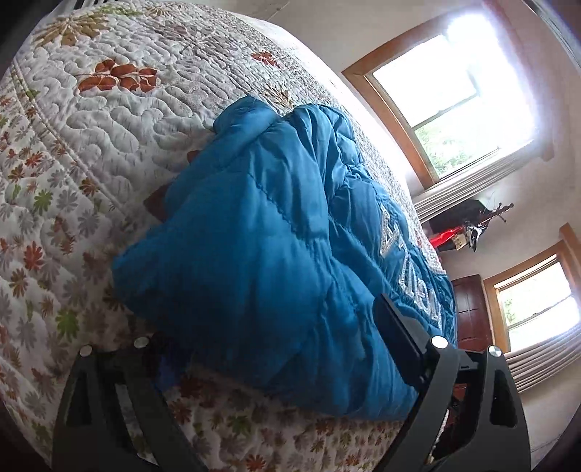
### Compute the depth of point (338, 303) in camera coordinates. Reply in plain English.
The depth of point (338, 303) is 0.09 m.

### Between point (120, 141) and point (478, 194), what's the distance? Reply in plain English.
The actual distance between point (120, 141) and point (478, 194) is close to 2.88 m.

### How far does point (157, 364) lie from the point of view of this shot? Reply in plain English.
Measured from the camera, point (157, 364) is 0.06 m away.

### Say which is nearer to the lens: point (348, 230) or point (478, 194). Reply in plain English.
Out of point (348, 230) and point (478, 194), closest to the camera is point (348, 230).

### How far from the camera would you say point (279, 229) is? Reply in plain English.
Along the camera's viewing axis, point (279, 229) is 0.08 m out.

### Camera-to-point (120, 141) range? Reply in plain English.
Measured from the camera, point (120, 141) is 0.10 m away.

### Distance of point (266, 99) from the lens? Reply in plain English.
The photo places point (266, 99) at a depth of 0.26 m.

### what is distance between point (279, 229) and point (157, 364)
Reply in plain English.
Point (279, 229) and point (157, 364) sit about 0.07 m from each other.

